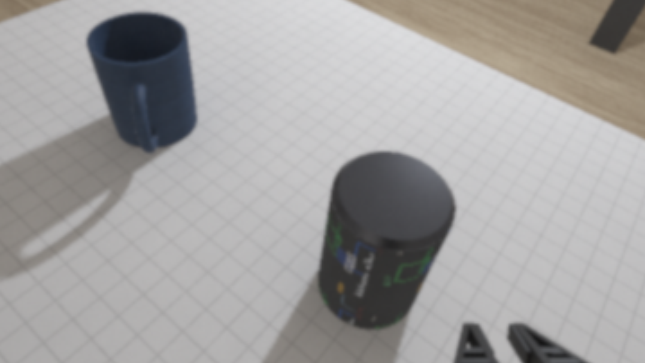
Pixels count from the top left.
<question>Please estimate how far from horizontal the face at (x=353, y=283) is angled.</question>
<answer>90 deg.</answer>
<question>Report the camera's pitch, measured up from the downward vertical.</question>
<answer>40 deg.</answer>
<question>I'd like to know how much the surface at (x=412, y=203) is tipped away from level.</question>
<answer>0 deg.</answer>
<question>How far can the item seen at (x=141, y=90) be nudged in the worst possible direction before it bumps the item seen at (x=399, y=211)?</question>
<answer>15.7 cm.</answer>
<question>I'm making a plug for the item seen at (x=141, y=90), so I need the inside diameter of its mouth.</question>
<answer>7.1 cm.</answer>
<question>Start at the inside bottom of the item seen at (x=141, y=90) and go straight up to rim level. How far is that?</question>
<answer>9.1 cm.</answer>
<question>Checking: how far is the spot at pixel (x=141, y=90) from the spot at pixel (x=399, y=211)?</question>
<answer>22.0 cm.</answer>
